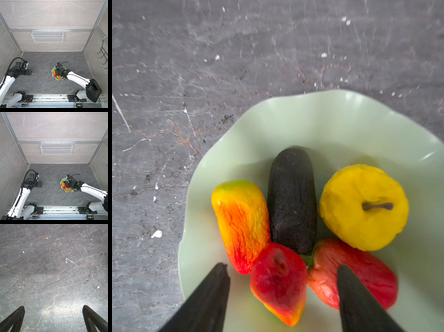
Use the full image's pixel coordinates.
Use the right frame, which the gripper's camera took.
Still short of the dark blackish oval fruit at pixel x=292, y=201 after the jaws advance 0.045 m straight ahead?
Yes
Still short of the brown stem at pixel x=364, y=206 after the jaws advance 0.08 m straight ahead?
No
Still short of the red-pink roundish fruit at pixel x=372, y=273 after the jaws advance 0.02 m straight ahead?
Yes
